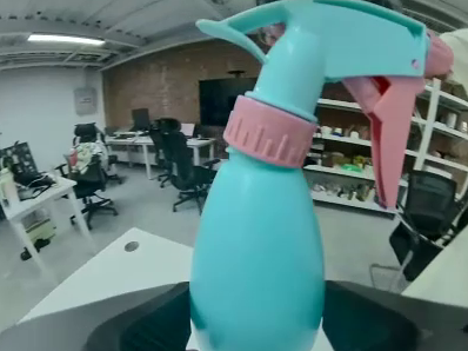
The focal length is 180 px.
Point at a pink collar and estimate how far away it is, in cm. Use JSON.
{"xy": [271, 131], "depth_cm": 5.6}
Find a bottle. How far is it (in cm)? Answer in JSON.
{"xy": [259, 259], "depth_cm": 6.0}
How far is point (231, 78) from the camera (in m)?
2.360
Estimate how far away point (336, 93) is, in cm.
233.8
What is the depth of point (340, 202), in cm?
252.2
